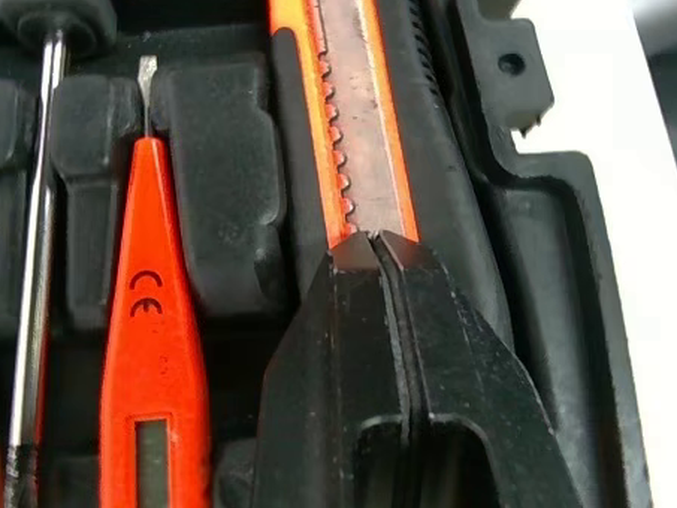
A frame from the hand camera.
Q1. Find the distance between the point at (147, 457) and the camera.
Options: 9.7 centimeters | 13.6 centimeters | 4.9 centimeters | 6.9 centimeters
A1. 9.7 centimeters

Q2. Range to the small all-orange screwdriver at (145, 372)?
Options: 38.5 centimeters | 75.5 centimeters | 19.6 centimeters | 10.0 centimeters
A2. 10.0 centimeters

Q3. Distance of the utility knife at (347, 88) from the lens?
Options: 19.6 centimeters | 33.6 centimeters | 11.4 centimeters
A3. 11.4 centimeters

Q4. camera to the point at (211, 169) distance pls
Options: 5.3 centimeters | 10.8 centimeters | 22.0 centimeters
A4. 10.8 centimeters

Q5. The point at (573, 368) is how far from the camera?
Options: 10.0 centimeters | 19.6 centimeters | 5.1 centimeters | 2.6 centimeters
A5. 10.0 centimeters

Q6. please estimate depth for the point at (606, 377)
Options: 16.4 centimeters | 9.8 centimeters | 5.8 centimeters
A6. 9.8 centimeters

Q7. The point at (148, 298) closer than 20 centimeters to the lens?
Options: Yes | No
A7. Yes

